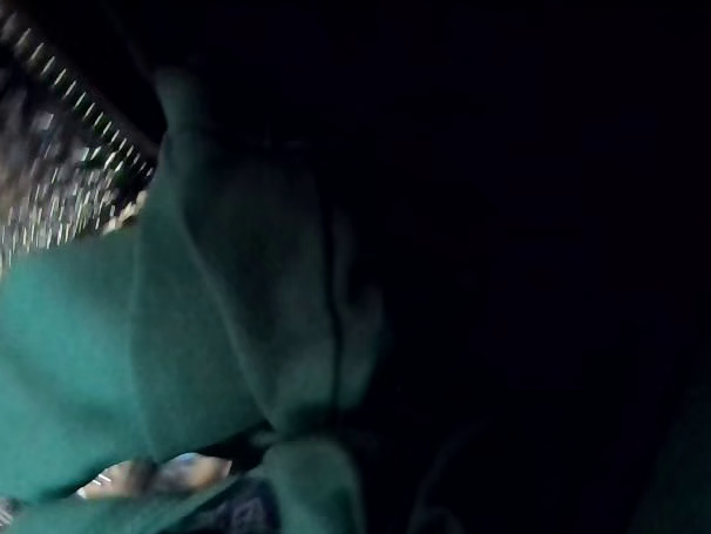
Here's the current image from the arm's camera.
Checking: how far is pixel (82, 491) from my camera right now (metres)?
Its depth is about 0.074 metres.

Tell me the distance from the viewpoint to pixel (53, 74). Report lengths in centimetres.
That's 11.8 centimetres.

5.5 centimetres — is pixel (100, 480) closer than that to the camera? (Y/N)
N

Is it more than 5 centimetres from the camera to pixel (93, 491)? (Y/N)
Y

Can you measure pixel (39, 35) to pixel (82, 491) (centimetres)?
~13.0 centimetres

